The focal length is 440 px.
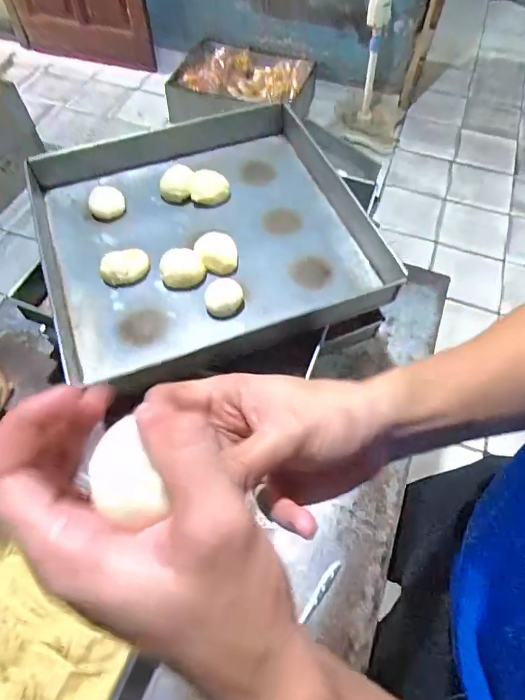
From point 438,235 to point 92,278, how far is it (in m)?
1.844

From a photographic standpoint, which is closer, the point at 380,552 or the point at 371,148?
the point at 380,552

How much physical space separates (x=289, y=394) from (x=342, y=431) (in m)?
0.035

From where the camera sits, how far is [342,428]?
240 mm

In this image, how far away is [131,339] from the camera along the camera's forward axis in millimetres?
624

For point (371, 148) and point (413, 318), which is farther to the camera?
point (371, 148)

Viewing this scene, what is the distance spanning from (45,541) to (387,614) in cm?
60.5

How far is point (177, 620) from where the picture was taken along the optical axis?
14.8 cm

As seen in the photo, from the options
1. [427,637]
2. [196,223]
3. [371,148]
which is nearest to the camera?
[427,637]

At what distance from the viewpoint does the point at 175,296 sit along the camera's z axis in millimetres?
650

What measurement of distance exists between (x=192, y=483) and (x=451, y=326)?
188.4 cm

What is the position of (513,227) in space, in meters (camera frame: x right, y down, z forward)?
(1.236, -0.604, 2.163)

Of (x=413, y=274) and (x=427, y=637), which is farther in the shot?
(x=413, y=274)

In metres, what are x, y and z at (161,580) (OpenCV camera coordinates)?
(-0.034, 0.078, 0.148)

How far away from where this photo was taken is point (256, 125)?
0.852 m

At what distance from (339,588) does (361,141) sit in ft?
7.561

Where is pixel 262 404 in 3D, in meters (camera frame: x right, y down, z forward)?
(0.000, 0.030, 0.246)

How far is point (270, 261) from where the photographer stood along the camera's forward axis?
709 mm

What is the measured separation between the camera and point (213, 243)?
2.222 feet

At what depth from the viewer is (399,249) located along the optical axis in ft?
6.844

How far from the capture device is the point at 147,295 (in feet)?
2.106

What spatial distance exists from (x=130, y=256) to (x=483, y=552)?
1.849 ft

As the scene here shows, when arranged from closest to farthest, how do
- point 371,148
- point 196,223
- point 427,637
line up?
point 427,637 < point 196,223 < point 371,148
